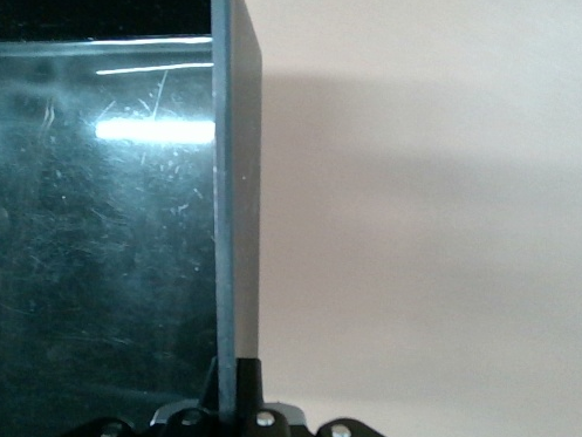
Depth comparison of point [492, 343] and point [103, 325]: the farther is point [492, 343].
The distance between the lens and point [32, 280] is 22.5 centimeters.
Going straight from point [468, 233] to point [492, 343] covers 10.3 centimeters.
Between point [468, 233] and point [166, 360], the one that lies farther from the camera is point [468, 233].
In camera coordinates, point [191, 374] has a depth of 22.6 centimeters.
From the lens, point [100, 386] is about 23.0 centimeters away.
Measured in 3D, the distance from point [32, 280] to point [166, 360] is 8.1 centimeters.
